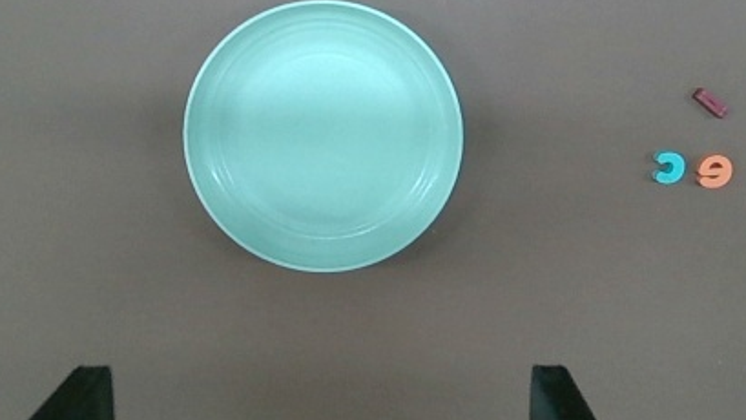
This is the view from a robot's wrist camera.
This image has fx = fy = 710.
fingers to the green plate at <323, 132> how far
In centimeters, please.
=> 36.2 cm
